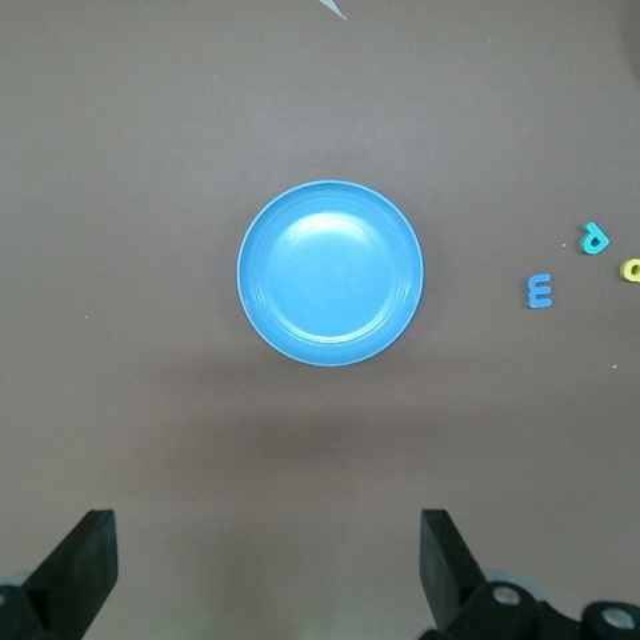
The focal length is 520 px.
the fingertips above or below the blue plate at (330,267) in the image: below
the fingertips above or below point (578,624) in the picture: above
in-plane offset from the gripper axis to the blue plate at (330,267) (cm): right: 3.9 and up: 9.0
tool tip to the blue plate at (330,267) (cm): 42.2
